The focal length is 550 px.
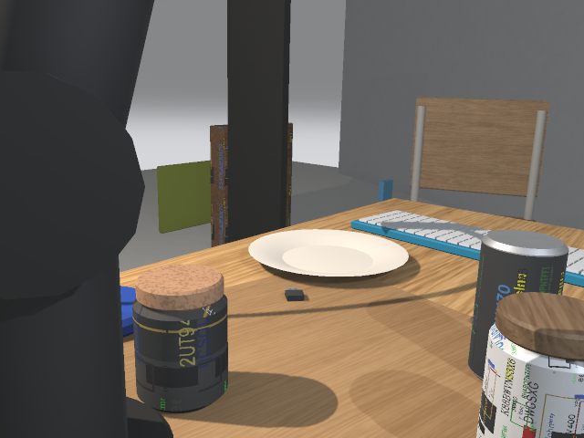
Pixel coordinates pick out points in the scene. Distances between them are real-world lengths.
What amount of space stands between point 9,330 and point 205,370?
172mm

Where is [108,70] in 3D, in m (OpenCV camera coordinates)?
(-0.083, -0.067, 0.248)

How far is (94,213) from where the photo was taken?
0.238 m

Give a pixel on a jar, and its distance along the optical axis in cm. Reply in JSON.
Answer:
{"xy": [550, 369], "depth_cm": 29.8}

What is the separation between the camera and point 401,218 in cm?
96.1

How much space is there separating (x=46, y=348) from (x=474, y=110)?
1784 mm

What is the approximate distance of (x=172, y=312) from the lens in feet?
1.271

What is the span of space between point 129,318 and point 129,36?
339 mm

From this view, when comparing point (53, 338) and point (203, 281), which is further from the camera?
point (203, 281)

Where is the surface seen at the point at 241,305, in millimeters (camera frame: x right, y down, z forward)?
(-56, 96, 610)

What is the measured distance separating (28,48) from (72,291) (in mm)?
111

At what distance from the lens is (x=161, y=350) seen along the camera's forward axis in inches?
15.36

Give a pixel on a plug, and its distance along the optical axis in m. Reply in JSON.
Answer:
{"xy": [294, 295], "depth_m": 0.625}

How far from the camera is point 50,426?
0.885 ft

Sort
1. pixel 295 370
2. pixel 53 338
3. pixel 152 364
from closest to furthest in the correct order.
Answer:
pixel 53 338 < pixel 152 364 < pixel 295 370

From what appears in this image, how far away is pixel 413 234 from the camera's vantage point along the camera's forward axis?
2.846ft

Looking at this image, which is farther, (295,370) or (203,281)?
(295,370)

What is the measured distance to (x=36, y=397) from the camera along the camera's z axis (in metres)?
0.264

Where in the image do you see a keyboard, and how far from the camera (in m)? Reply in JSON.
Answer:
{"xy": [468, 246], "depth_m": 0.808}

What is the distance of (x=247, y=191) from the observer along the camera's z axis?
2440 millimetres
